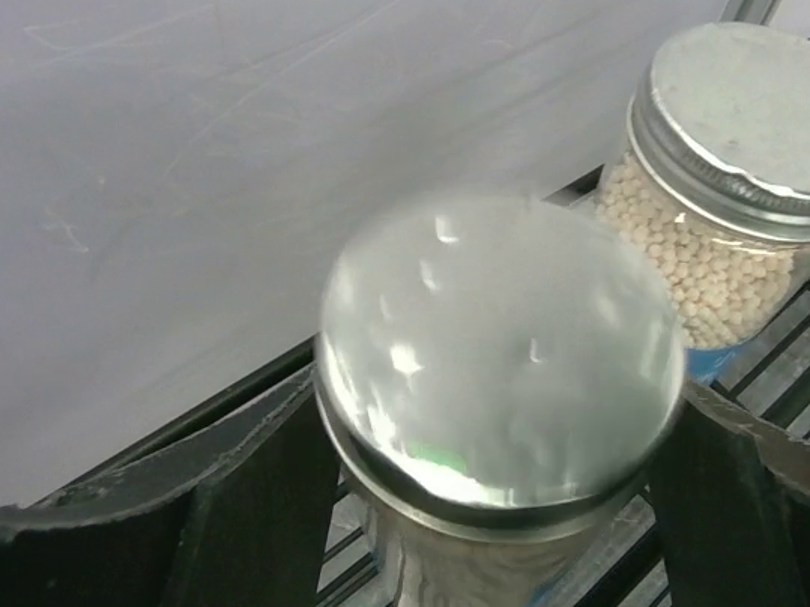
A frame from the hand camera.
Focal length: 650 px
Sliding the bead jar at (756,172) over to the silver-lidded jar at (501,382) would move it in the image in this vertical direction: down.
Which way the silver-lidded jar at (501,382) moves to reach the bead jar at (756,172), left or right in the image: right.
